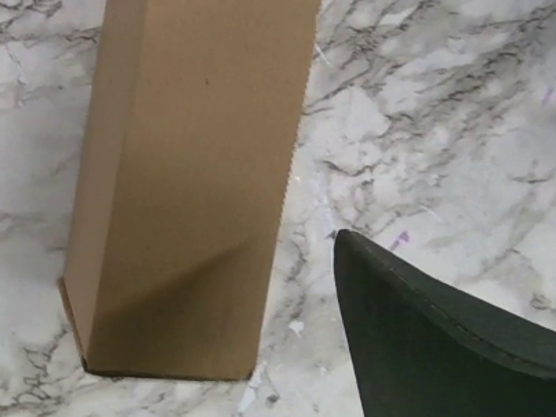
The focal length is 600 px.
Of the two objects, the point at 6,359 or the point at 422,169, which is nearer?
the point at 6,359

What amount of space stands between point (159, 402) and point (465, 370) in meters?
0.210

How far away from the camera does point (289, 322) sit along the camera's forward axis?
0.292 metres

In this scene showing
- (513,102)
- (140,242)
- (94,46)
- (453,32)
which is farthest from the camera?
(513,102)

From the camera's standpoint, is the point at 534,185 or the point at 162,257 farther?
the point at 534,185

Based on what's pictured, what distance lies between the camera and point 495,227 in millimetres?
337

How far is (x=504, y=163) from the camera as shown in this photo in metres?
0.333

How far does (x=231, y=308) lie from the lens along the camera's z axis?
0.567 ft

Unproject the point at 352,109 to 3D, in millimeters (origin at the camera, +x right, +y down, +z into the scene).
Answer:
(34, -47, 290)

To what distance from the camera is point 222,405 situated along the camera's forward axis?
28.4 cm

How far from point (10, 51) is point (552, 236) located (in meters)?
0.298

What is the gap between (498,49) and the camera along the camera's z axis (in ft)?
1.053

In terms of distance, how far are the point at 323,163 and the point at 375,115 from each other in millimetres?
36

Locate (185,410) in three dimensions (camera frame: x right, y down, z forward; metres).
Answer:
(-0.043, 0.092, 0.277)

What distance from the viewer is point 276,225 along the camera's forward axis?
0.174 m

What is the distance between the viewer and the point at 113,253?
0.513 feet

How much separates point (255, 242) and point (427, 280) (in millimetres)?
67

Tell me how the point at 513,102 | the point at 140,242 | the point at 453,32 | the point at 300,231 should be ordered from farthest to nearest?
1. the point at 513,102
2. the point at 453,32
3. the point at 300,231
4. the point at 140,242

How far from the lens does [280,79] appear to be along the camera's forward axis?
0.167 meters

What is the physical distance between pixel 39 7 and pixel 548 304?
1.016 feet

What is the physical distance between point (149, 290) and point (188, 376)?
0.029m

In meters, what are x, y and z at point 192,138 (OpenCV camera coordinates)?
(-0.023, -0.019, 0.159)
